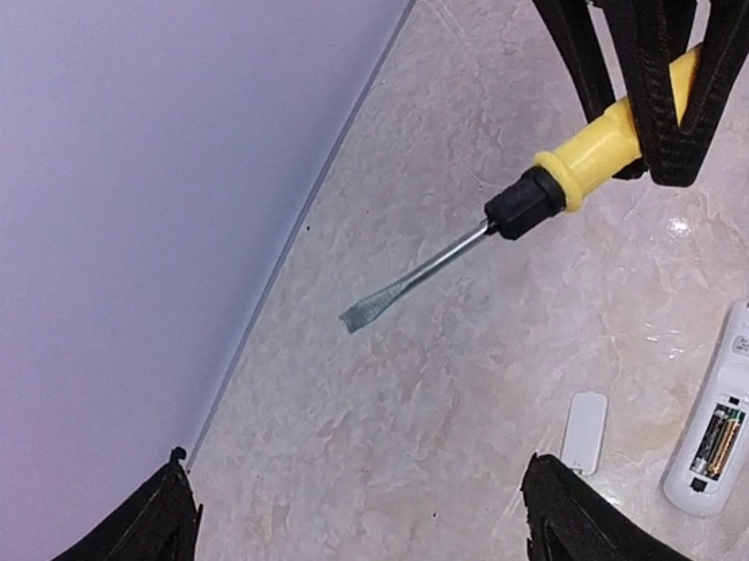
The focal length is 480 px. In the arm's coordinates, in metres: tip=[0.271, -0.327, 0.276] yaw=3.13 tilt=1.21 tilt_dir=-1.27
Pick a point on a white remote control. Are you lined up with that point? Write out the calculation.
White remote control: at (730, 406)
Where the gripper would land if lowered straight down: (612, 503)
Error right in the image ~ 0.095 m
Error up in the image ~ 0.036 m
Image right, in the arm's axes = (cos(yaw), sin(yaw)) = (cos(3.13), sin(3.13)) = (-1.000, 0.012)
Image up, in the arm's axes = (-sin(yaw), cos(yaw)) = (-0.012, -1.000)
Move = error right * image right + error up * image up = 0.095 * (-1.000, 0.012) + 0.036 * (-0.012, -1.000) = (-0.095, -0.035) m
New position = tip + move = (0.271, -0.327) + (-0.095, -0.035) = (0.176, -0.362) m
Length of the move = sqrt((-0.095)**2 + (-0.035)**2) = 0.101 m
Lined up (within 0.02 m)? 0.101 >= 0.02, so no
